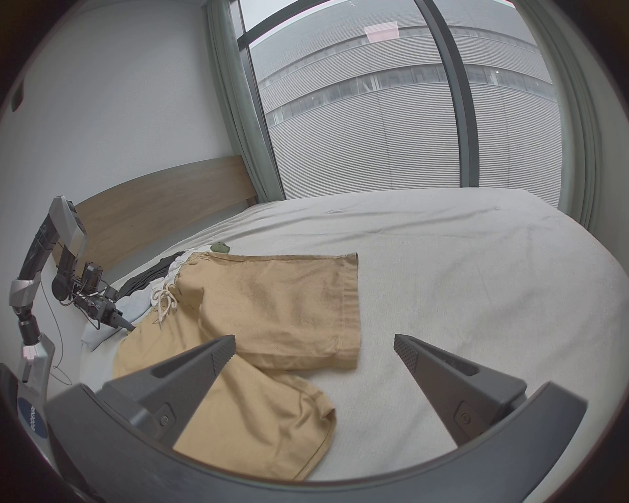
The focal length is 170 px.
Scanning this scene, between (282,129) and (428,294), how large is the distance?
56.06 inches

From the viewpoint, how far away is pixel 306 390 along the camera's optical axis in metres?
0.13

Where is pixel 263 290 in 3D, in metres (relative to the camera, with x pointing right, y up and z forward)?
(-0.092, -0.068, 0.300)

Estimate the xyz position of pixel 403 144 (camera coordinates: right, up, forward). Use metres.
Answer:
(0.530, 0.642, 0.824)

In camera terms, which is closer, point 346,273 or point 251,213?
point 346,273

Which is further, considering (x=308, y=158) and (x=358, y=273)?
(x=308, y=158)

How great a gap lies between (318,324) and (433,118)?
3.887ft

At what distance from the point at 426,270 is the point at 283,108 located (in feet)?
4.71

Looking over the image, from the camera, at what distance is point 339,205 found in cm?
74.4

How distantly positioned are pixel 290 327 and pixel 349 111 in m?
1.23

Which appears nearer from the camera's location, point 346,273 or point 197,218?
point 346,273

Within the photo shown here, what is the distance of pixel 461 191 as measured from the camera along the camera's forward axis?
1.931 ft

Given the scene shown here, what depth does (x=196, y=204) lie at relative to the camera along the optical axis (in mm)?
984

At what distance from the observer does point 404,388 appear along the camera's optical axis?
0.375 feet

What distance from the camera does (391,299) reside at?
21.5 cm

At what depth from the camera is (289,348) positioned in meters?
0.17

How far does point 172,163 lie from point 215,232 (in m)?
0.62

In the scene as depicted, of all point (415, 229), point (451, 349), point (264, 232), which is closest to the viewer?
point (451, 349)

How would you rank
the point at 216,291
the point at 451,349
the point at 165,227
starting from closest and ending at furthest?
the point at 451,349
the point at 216,291
the point at 165,227

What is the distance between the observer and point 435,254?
0.27 meters

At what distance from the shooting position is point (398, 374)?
5.02 inches

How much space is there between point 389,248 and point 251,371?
0.32 meters

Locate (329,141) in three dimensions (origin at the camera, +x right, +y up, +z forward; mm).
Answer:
(105, 754, 1023)
